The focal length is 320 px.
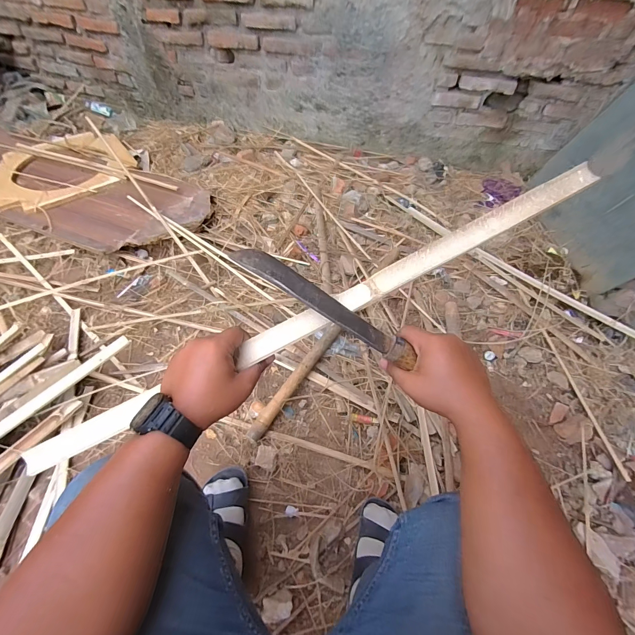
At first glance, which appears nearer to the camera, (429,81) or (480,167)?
(429,81)

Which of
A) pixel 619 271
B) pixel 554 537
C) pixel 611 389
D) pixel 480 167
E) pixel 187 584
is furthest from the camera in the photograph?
pixel 480 167

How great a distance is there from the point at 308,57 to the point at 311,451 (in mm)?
1452

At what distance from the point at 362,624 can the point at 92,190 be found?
145.7cm

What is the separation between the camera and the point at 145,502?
290 mm

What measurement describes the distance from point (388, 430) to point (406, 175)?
113.3 cm

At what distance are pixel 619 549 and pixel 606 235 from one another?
91.8 centimetres

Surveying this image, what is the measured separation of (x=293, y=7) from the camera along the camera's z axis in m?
1.169

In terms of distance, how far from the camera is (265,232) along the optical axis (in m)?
1.203

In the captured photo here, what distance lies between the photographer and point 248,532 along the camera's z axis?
2.262ft

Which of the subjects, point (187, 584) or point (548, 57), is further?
point (548, 57)

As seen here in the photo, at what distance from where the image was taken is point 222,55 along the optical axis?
1.348 metres

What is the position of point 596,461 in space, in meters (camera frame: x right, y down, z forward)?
(0.717, 0.371, 0.821)

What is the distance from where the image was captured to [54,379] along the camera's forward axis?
30.90 inches

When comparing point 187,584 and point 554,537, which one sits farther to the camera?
point 187,584

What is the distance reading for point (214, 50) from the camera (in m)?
1.332

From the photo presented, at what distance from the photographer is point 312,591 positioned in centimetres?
62.8

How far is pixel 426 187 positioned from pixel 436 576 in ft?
4.617

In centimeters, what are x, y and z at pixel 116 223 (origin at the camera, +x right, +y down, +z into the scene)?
(-69.0, -32.1, 109.6)

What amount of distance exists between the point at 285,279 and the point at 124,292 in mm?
888

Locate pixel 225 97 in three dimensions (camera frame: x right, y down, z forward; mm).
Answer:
(-415, -993, 1444)

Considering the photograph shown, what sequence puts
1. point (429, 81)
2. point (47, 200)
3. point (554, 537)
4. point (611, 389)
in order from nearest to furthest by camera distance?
point (554, 537), point (611, 389), point (47, 200), point (429, 81)

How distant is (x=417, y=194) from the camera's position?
1.365 m
